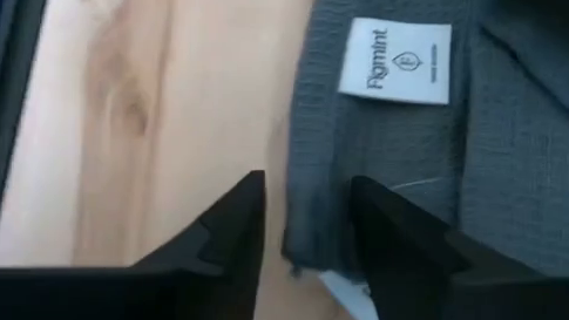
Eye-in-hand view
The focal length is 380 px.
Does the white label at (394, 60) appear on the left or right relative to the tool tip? Right
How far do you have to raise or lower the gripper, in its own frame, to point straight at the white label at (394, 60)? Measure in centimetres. 3.2 centimetres up
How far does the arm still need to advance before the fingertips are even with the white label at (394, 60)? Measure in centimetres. 2.3 centimetres
